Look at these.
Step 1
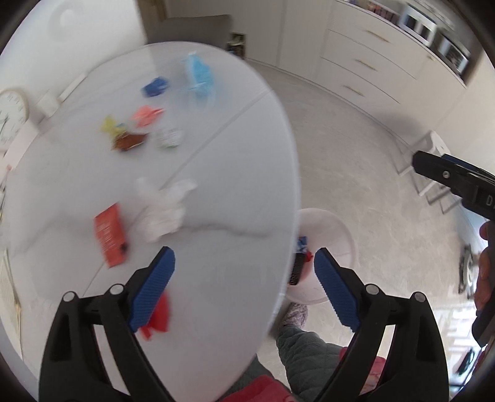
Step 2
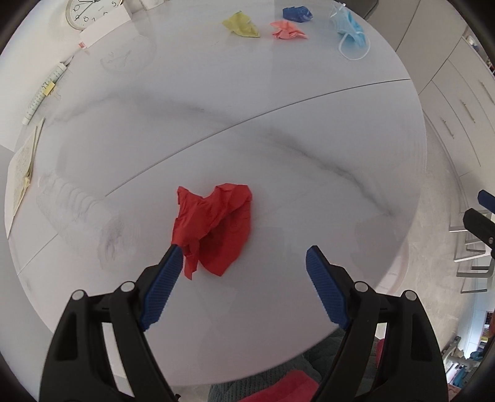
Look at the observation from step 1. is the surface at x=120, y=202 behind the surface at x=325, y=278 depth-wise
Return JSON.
{"value": true}
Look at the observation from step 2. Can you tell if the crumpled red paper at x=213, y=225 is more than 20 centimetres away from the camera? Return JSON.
{"value": false}
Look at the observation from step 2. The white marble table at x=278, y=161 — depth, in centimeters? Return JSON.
{"value_cm": 17.2}
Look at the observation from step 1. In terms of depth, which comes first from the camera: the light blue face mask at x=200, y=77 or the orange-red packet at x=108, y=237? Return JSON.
{"value": "orange-red packet"}
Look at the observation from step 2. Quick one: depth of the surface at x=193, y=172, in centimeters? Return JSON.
{"value_cm": 17.6}
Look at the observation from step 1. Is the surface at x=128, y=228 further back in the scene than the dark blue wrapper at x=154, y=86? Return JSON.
{"value": false}
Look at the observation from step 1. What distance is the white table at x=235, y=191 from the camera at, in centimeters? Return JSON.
{"value_cm": 25.3}
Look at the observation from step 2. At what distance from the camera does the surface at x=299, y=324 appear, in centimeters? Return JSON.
{"value_cm": 14.1}
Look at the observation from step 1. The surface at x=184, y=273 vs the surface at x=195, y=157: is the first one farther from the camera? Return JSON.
{"value": false}
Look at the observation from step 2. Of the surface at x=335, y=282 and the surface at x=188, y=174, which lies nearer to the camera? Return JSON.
{"value": "surface at x=335, y=282"}
